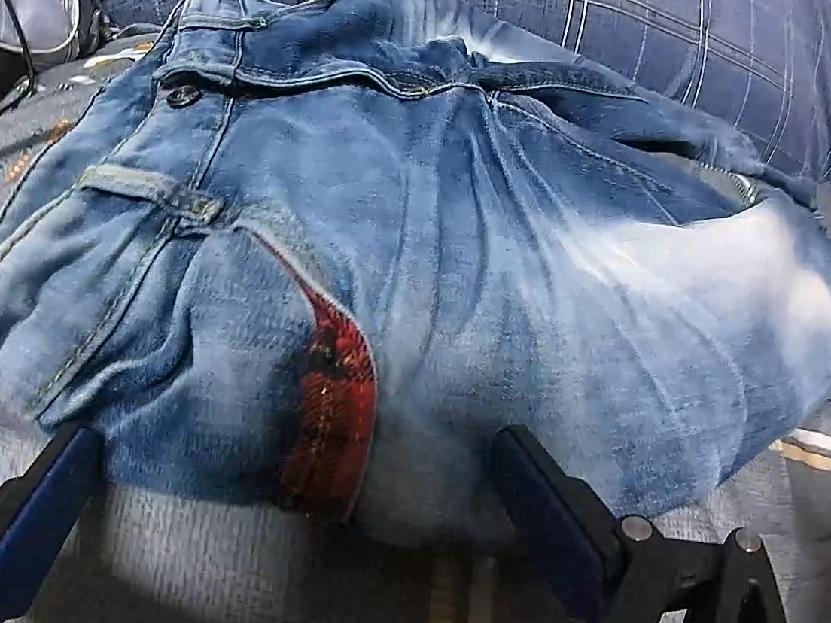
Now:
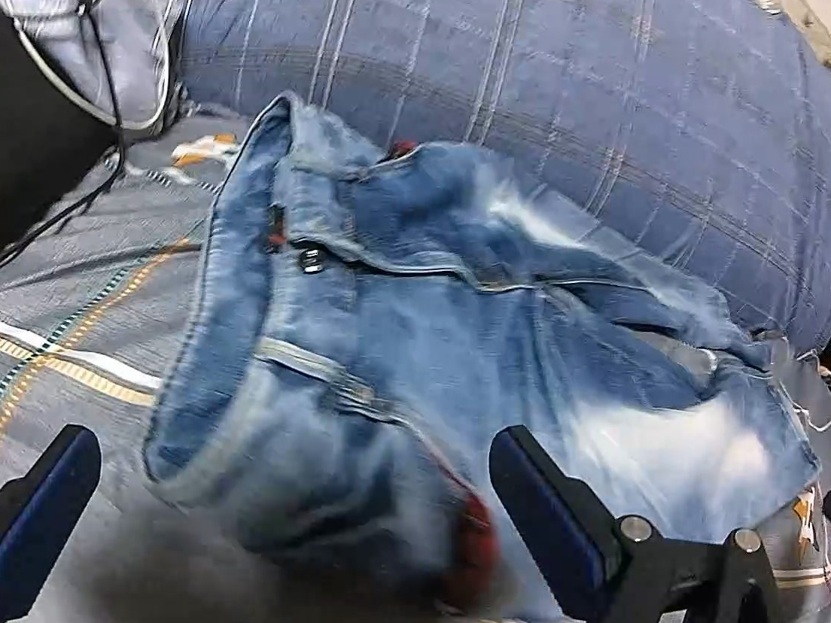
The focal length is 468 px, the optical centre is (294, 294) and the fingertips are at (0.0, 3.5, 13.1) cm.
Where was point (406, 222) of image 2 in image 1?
[310, 51]
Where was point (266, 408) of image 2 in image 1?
[54, 237]
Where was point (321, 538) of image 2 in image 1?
[119, 408]
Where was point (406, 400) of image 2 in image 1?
[270, 202]
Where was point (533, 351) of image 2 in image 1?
[488, 153]
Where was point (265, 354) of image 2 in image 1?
[82, 182]
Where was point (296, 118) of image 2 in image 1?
out of view
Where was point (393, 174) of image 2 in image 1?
[297, 14]
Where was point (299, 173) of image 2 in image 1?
[185, 32]
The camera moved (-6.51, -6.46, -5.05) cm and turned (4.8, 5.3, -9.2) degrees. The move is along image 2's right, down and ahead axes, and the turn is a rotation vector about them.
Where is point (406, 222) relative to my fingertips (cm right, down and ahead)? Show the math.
Same point in image 1: (310, 51)
Lens distortion: too large to triangulate
Depth by eye: about 28.9 cm
Right of the camera: about 7.1 cm
Down from the camera: about -4.6 cm
From the fingertips = (right, down, depth) - fingertips = (7.1, -4.6, 28.9) - (0.0, 3.5, 13.1) = (7.1, -8.1, 15.8) cm
Between the fingers? no
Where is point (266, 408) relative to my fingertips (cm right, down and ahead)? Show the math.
Same point in image 1: (54, 237)
Lens distortion: significant, but it mostly cancels in the depth
Corrected for the turn = (54, 237) rotated by (-4.8, -5.3, 9.2) degrees = (9, 232)
Shift in x = 9 - 266 = -257 px
Pixels from centre = 9 - 294 = -285 px
Depth = (focal length * move right - pixels from centre * move ahead) / shift = (468 * (-6.51) - (-285) * (-5.05)) / (-257) = (-3046.68 - 1439.25) / (-257) = -4485.93 / (-257) = 17.5 cm
Right of the camera = (x - centre x) * depth / focal length = (266 - 294) * 17.5 / 468 = -1.0 cm
Down from the camera = (y - centre y) * depth / focal length = (408 - 294) * 17.5 / 468 = 4.3 cm
From the fingertips = (right, down, depth) - fingertips = (-1.0, 4.3, 17.5) - (0.0, 3.5, 13.1) = (-1.0, 0.8, 4.4) cm
Between the fingers? no
